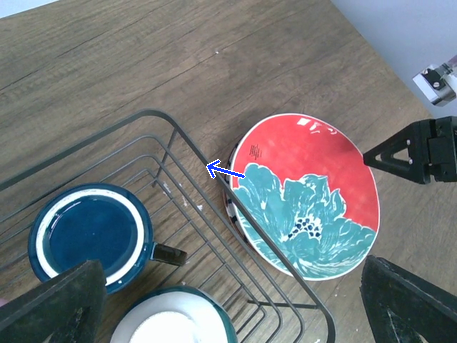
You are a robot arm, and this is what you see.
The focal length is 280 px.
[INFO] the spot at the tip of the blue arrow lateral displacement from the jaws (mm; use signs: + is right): -20
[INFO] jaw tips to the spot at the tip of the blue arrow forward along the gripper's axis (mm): 146
